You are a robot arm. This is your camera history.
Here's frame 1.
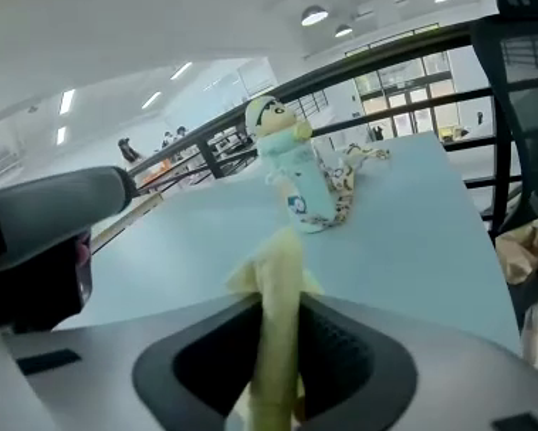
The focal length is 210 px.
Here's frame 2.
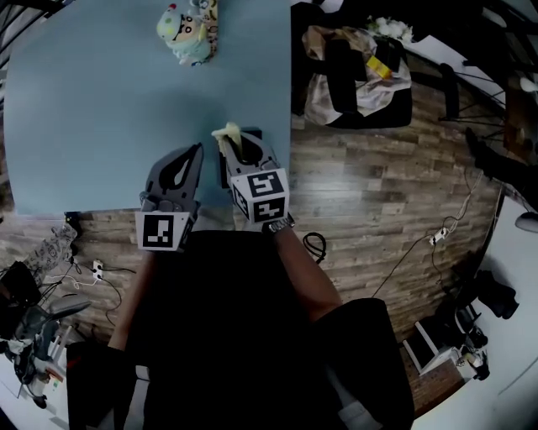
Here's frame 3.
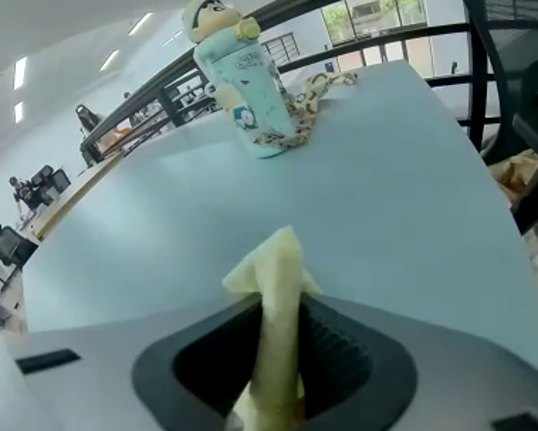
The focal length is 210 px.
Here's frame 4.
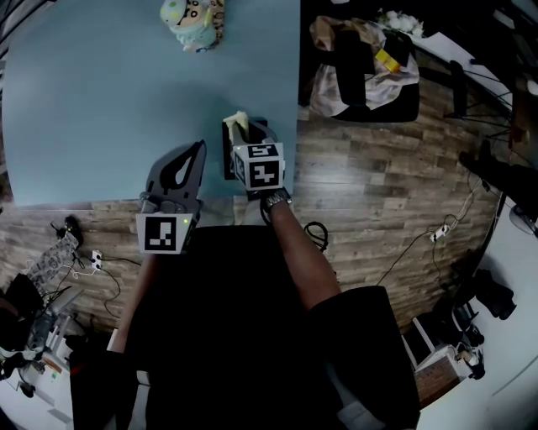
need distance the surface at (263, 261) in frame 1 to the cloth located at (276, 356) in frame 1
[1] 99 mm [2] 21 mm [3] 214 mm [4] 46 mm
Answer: [4]
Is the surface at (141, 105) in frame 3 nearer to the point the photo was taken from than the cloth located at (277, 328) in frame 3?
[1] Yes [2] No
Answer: [2]
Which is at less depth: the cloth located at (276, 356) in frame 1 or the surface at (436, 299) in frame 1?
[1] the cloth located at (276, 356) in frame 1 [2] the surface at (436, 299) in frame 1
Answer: [1]
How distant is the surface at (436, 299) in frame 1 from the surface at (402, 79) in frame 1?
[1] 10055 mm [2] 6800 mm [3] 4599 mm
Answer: [2]
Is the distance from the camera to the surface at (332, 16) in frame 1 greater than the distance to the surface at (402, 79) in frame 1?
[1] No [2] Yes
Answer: [1]
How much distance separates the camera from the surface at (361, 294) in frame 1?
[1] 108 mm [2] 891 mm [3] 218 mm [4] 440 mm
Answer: [3]
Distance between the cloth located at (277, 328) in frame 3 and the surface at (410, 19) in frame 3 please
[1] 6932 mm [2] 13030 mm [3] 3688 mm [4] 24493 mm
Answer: [1]
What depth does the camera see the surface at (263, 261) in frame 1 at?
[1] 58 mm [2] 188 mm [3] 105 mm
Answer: [3]
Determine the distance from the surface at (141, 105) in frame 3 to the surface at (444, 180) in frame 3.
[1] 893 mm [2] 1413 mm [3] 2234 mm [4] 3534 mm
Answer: [2]
